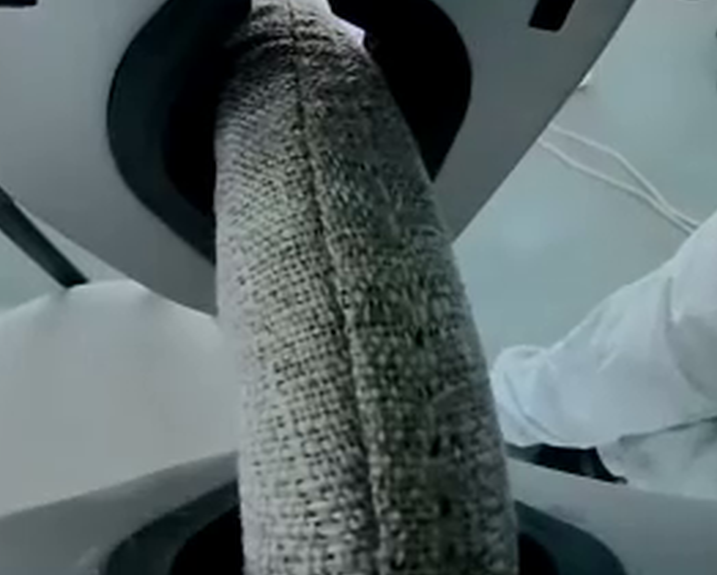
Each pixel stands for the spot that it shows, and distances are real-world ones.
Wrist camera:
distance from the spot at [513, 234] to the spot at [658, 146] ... 541 millimetres
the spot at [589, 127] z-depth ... 1005 millimetres
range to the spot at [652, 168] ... 942 millimetres
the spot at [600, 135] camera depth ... 991 millimetres
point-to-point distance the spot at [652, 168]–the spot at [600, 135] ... 166 millimetres
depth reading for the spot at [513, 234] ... 925 millimetres
